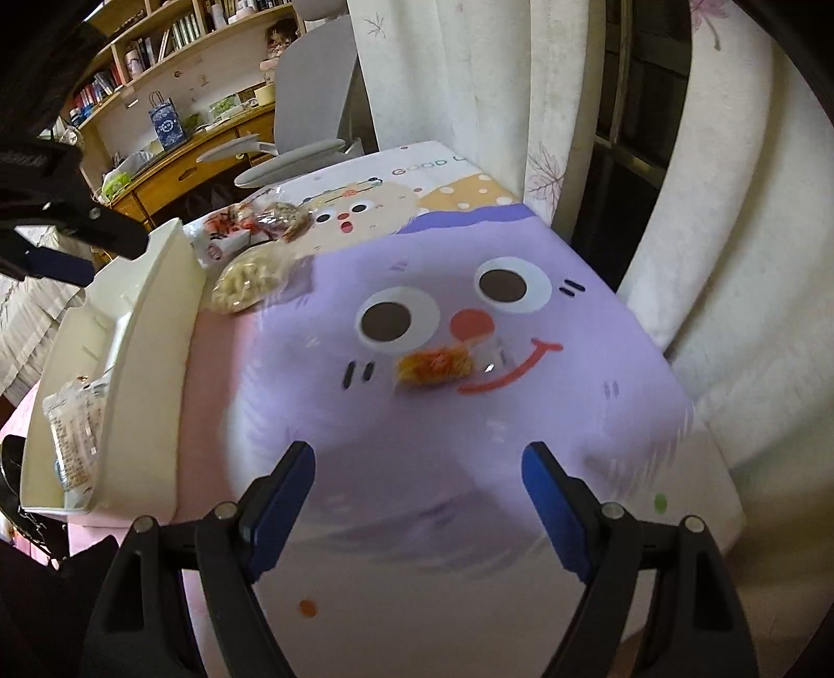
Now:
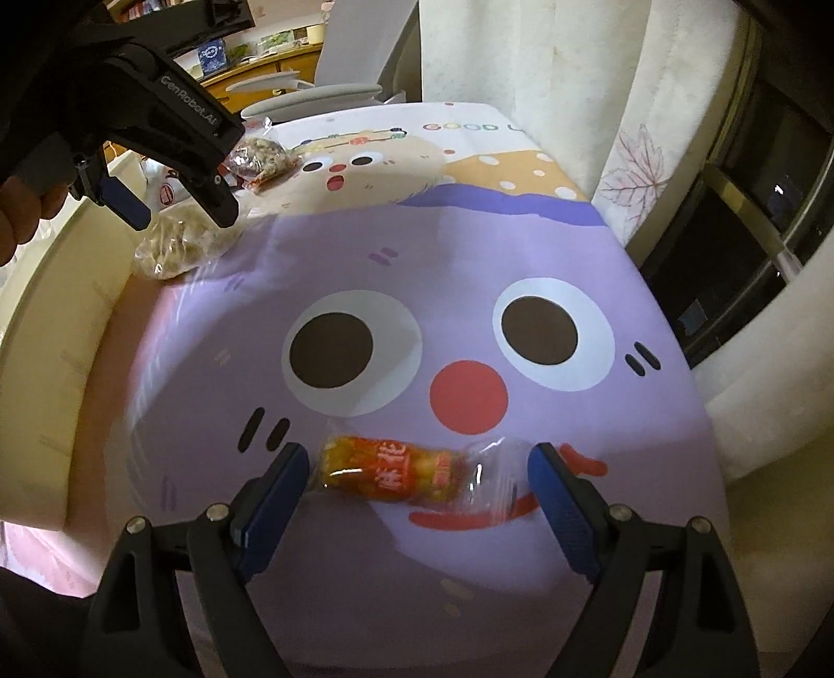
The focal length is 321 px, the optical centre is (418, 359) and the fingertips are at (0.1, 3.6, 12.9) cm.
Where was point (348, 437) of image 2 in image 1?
[411, 354]
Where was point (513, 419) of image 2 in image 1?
[499, 331]
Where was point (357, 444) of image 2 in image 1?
[417, 355]
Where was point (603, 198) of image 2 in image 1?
[529, 197]
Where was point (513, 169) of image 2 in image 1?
[465, 193]
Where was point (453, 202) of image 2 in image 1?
[432, 225]
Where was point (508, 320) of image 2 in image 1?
[483, 284]
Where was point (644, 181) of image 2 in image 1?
[549, 179]
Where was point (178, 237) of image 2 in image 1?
[250, 277]
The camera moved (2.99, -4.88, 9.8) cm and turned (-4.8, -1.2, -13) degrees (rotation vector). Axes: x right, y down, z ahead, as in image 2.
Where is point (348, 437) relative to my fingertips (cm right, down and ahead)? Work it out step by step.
Match in image 1: (411, 354)
Lens distortion: small
Without the rotation = (411, 354) rotated by (4.8, 1.2, 13) degrees = (422, 327)
Disparity in y = 327 - 437 = -110 px
Pixels from centre = 327 - 359 = -32 px
Depth = (focal length × move down - pixels from centre × move ahead) / disparity = (321 × (-4.88) - (-32) × 9.8) / (-110) = (-1566.48 - (-313.6)) / (-110) = -1252.88 / (-110) = 11.4 cm
Right of the camera = (x - centre x) × depth / focal length = (348 - 418) × 11.4 / 321 = -2.5 cm
Down from the camera = (y - centre y) × depth / focal length = (437 - 359) × 11.4 / 321 = 2.8 cm
From the fingertips = (right, down, depth) - fingertips = (-2.5, 2.8, 11.4) - (0.1, 3.6, 12.9) = (-2.6, -0.8, -1.5) cm
Would the fingertips close on that exact spot? maybe
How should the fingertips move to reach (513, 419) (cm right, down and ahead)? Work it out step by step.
Match in image 1: (499, 331)
Lens distortion: small
Without the rotation = (499, 331) rotated by (4.8, 1.2, 13) degrees = (514, 324)
Disparity in y = 324 - 419 = -95 px
Pixels from centre = 324 - 359 = -35 px
Depth = (focal length × move down - pixels from centre × move ahead) / disparity = (321 × (-4.88) - (-35) × 9.8) / (-95) = (-1566.48 - (-343)) / (-95) = -1223.48 / (-95) = 12.9 cm
Right of the camera ≈ 4.0 cm
Down from the camera ≈ 2.5 cm
From the fingertips = (right, down, depth) - fingertips = (4.0, 2.5, 12.9) - (0.1, 3.6, 12.9) = (3.9, -1.1, 0.0) cm
Would the fingertips close on that exact spot? maybe
